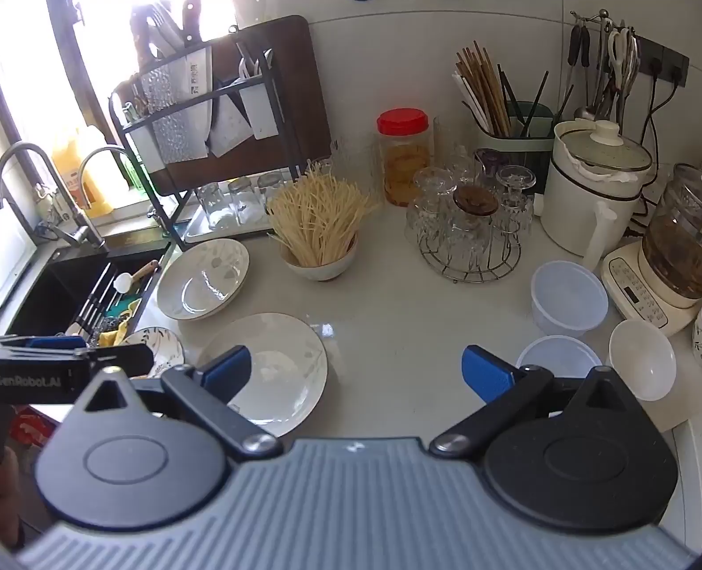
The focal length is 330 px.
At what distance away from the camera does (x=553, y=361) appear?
33.7 cm

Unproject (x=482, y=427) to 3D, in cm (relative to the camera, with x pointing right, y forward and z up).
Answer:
(2.8, 6.2, -3.1)

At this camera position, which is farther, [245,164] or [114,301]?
[114,301]

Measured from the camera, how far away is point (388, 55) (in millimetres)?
477

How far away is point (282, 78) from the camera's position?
473mm

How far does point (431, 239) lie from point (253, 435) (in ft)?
1.63

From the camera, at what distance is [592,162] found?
33.7 centimetres

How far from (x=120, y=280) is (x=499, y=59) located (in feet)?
3.20

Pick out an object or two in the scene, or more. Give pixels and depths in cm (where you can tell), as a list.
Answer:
- kettle [671, 258]
- white pot [591, 191]: 36.3 cm
- leaf-patterned plate [160, 350]: 45.6 cm
- white bowl [642, 359]

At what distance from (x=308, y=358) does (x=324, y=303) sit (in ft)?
0.33

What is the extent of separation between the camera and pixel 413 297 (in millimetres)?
463

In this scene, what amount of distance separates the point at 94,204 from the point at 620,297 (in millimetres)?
1218

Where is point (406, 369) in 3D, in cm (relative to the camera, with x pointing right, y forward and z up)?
(6.9, 39.2, -10.4)

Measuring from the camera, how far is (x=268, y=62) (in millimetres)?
386

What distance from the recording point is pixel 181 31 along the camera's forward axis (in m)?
0.32

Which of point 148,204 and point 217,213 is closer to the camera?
point 217,213

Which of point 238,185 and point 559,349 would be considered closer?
point 559,349

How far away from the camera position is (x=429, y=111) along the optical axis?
55.3cm
